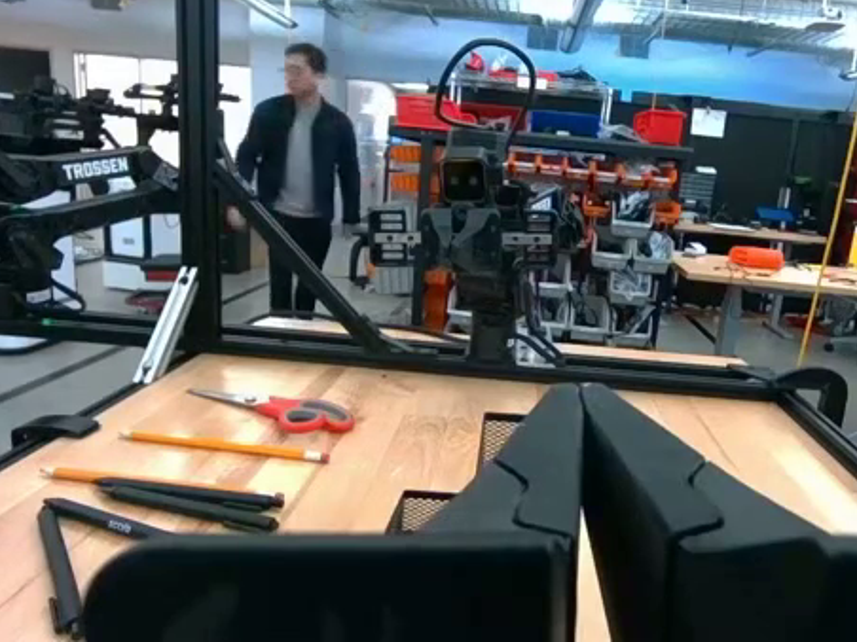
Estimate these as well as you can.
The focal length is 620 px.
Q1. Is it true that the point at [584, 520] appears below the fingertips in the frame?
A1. Yes.

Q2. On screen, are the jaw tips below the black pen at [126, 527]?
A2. No.

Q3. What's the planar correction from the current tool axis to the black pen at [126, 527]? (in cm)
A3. 26.7 cm to the left / 22.4 cm down.

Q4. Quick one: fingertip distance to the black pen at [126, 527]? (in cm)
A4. 41.6 cm.

